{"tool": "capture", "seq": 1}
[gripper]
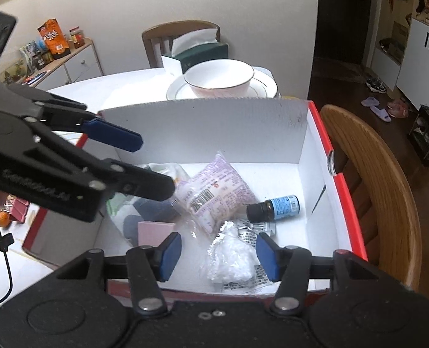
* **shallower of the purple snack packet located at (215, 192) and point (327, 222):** point (327, 222)
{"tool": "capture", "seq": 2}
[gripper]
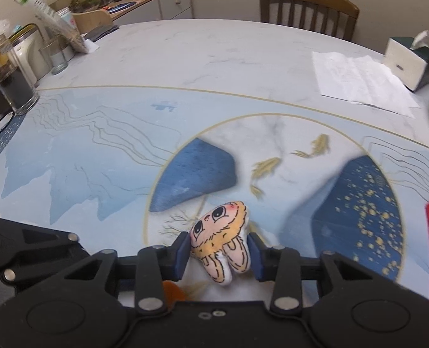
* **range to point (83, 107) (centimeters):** 31.1
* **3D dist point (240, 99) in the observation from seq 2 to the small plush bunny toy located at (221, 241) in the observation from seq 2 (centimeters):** 20.1
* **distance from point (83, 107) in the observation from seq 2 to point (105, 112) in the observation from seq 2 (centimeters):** 5.6
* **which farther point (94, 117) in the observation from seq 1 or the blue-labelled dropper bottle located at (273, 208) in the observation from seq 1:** blue-labelled dropper bottle located at (273, 208) in the observation from seq 1
